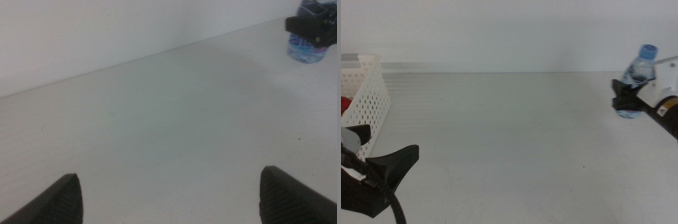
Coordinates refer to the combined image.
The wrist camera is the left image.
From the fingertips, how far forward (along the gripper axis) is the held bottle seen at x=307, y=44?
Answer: about 382 mm
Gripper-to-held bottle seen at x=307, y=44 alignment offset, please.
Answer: 226 mm right / 10 mm up
